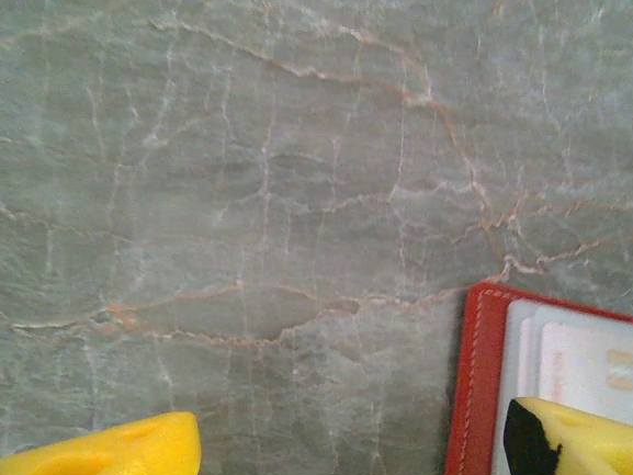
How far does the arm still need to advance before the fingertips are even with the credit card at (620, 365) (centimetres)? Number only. 3.8
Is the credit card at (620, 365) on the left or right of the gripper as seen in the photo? right
